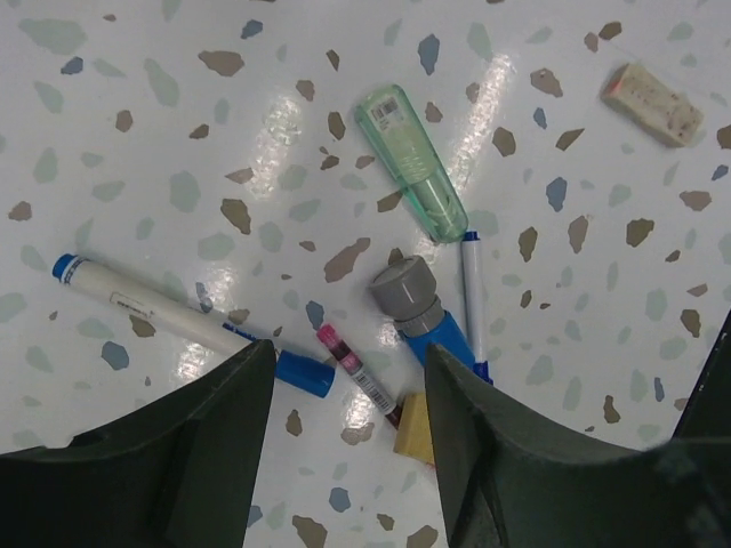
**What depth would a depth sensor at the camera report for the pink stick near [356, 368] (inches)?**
About 9.3 inches

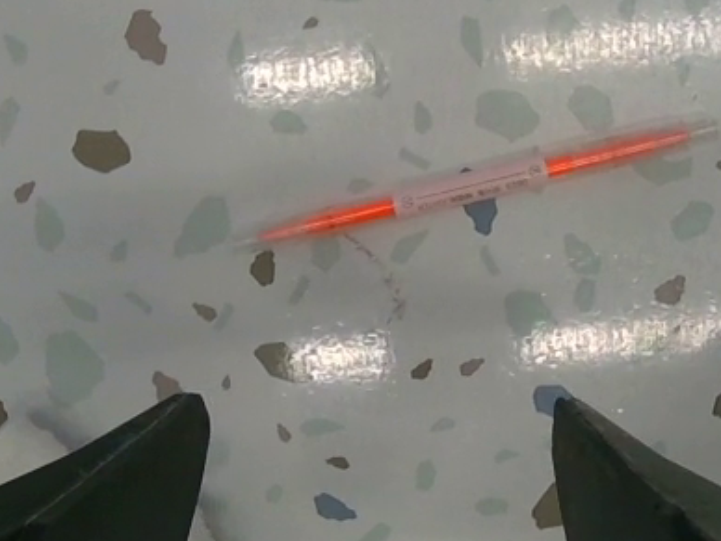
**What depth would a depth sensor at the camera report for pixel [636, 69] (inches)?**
About 8.6 inches

